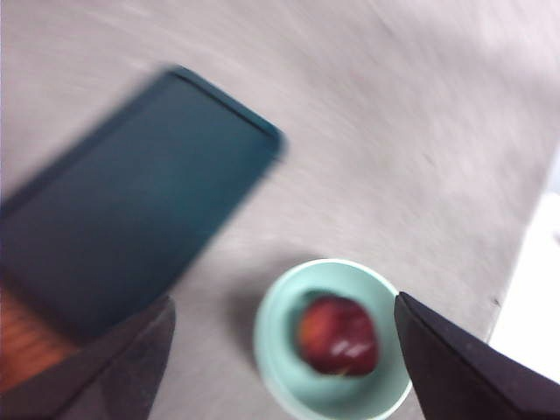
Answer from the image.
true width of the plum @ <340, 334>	6.2 cm
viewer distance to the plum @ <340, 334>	29.8 cm
